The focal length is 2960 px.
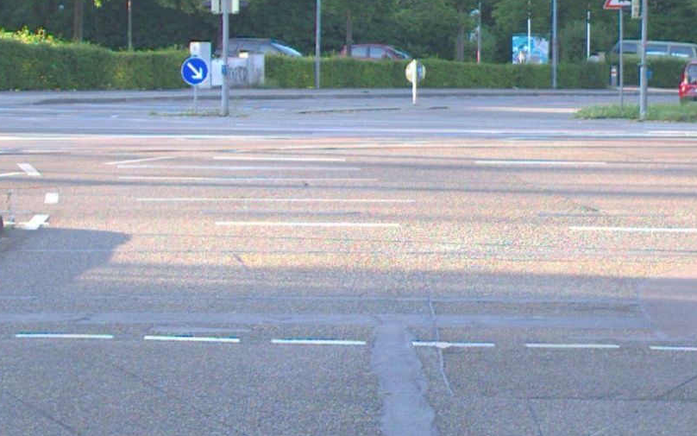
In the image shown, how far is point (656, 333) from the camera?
1700 centimetres

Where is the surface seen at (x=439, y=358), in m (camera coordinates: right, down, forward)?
(0.48, 0.73, 15.51)

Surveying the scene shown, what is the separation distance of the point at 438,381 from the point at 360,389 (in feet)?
1.66

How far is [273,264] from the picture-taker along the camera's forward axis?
21.1 meters

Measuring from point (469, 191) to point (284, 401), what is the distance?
16147mm

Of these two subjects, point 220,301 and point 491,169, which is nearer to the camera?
point 220,301

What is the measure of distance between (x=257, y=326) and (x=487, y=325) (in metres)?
1.36

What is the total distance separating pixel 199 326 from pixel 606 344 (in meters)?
2.27

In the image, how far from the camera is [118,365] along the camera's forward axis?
14858mm

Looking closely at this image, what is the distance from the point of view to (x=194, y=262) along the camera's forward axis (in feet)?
69.7

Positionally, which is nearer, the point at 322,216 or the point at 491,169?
the point at 322,216

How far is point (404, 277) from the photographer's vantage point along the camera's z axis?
20.2 metres

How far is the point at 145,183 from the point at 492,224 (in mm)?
5965

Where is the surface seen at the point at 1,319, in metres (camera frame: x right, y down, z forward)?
(-1.97, 0.57, 16.89)

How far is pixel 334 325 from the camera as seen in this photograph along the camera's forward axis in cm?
1681

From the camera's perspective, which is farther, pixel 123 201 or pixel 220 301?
pixel 123 201

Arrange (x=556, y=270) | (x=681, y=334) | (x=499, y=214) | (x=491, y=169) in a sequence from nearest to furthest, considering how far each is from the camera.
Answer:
(x=681, y=334)
(x=556, y=270)
(x=499, y=214)
(x=491, y=169)

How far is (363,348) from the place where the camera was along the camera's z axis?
1597 centimetres

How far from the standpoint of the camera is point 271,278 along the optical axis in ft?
65.0

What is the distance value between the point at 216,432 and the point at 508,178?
19.2 metres

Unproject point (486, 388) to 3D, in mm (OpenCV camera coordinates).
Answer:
(670, 814, 14307)

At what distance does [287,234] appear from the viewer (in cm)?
2398

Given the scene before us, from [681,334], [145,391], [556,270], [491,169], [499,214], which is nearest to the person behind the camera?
[145,391]
